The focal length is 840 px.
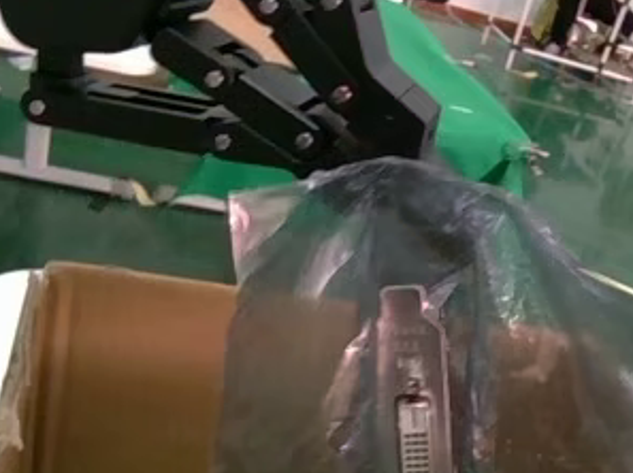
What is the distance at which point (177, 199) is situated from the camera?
2.595m

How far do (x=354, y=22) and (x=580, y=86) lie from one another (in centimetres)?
566.8

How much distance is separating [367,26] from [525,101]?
481.1 centimetres

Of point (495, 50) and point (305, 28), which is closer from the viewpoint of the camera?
point (305, 28)

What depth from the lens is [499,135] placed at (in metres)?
1.357

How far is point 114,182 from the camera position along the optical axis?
252.2cm

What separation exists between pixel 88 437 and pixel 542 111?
4.533 m

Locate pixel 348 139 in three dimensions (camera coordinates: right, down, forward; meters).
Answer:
(0.008, -0.024, 0.211)

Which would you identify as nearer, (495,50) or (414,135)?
(414,135)

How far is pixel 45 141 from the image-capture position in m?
2.523

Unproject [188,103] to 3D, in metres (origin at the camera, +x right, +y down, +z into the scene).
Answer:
(-0.033, -0.036, 0.231)

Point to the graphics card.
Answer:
(410, 471)

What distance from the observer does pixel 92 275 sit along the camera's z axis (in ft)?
1.439

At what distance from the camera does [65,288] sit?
437 millimetres

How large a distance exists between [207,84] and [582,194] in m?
3.580

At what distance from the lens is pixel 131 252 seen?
2.282m

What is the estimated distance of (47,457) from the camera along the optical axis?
1.560ft
